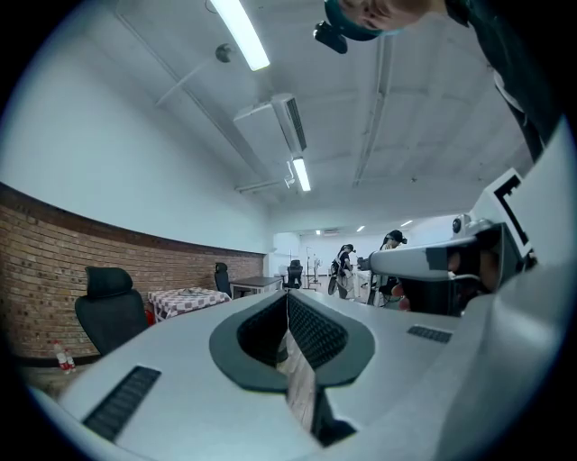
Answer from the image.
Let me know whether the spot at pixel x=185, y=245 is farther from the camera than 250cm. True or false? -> false
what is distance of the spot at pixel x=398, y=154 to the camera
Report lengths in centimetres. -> About 254.2cm from the camera.
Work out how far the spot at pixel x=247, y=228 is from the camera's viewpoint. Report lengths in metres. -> 3.201m or so.
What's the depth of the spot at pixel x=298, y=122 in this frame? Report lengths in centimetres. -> Close to 144.0cm.
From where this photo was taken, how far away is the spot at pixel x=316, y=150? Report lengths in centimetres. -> Maybe 263.2cm.
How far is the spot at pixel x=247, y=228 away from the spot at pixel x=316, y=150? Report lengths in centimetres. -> Approximately 235.6cm.
